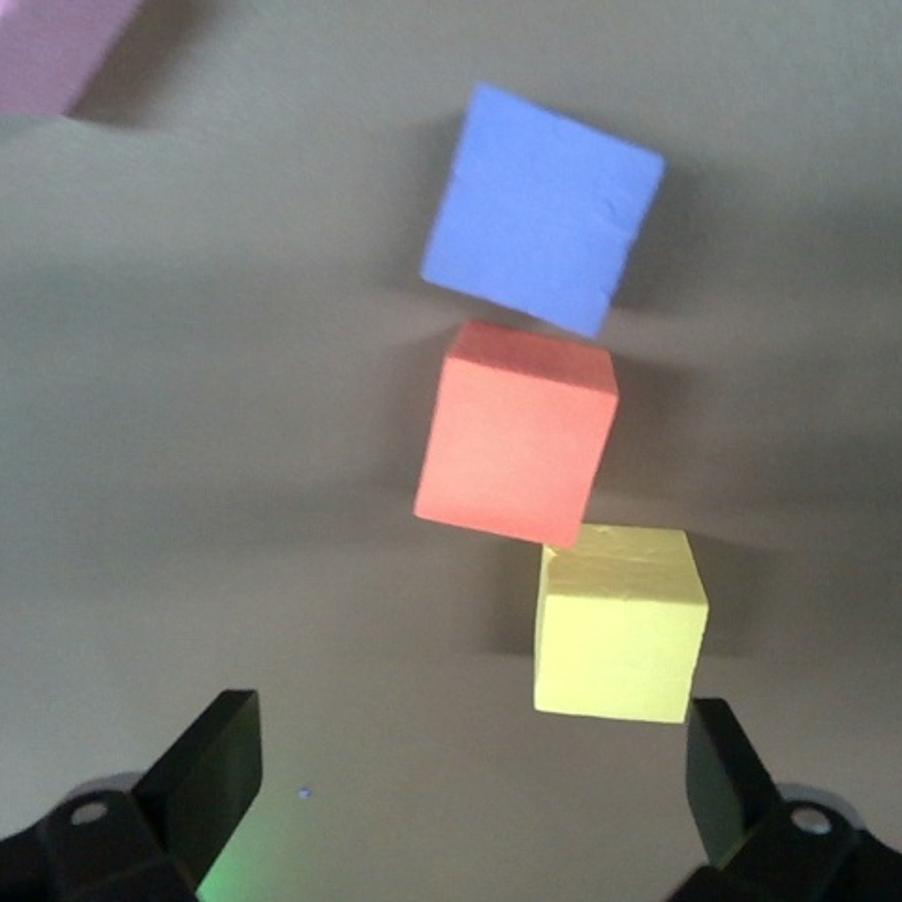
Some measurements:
Q: Keeping the orange block at <517, 429> visible while masking the purple block at <31, 47>, from which side of the image should a card slide in: right or left?
A: left
Q: If the purple block at <31, 47> were shoved sideways into the yellow block at <617, 622>, which side of the purple block at <31, 47> would take the hit, left or right, as the camera sees it?
A: right
Q: Judged from the camera's view, is the sentence 'the yellow block at <617, 622> is not on the gripper's right' true or false?
A: false
